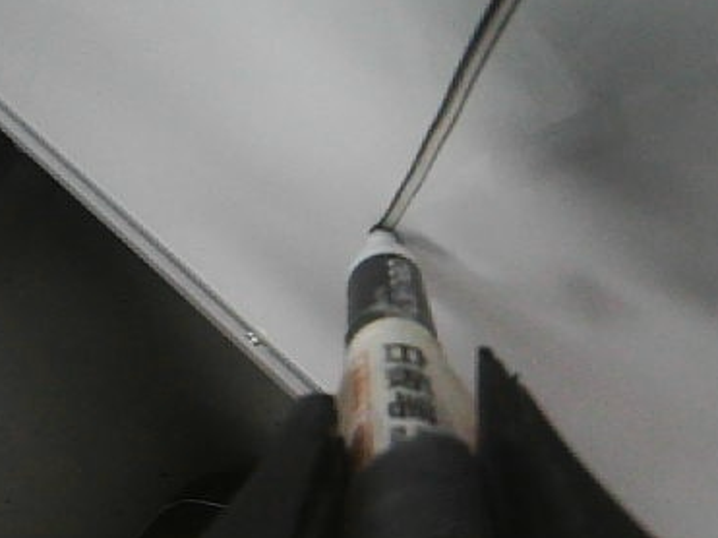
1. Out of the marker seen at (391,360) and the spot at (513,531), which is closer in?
the spot at (513,531)
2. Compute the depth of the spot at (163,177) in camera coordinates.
about 263 mm
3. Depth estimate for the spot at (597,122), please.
about 146 mm
